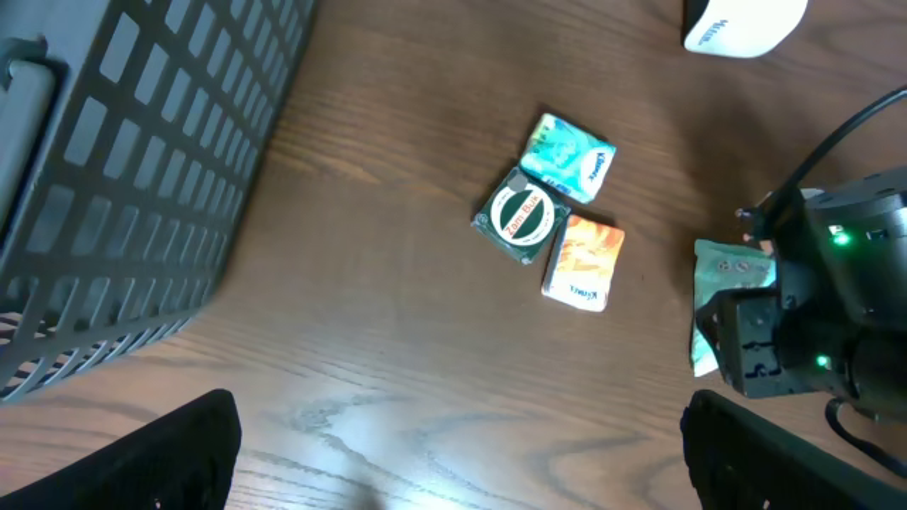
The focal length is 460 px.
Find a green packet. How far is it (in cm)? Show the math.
Position in the image: (520, 217)
Edge pixels: (492, 194), (550, 239)
Apparent span = √((550 - 492)² + (239 - 194)²) = 73 px
Actual span ≈ 6.4 cm
Distance = focal length × actual span / apparent span = 460 × 6.4 / 73 = 40.3 cm
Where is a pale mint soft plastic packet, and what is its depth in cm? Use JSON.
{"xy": [731, 267], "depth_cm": 42.7}
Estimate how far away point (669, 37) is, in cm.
45.6
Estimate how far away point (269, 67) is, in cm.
34.5
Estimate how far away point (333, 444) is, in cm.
39.7
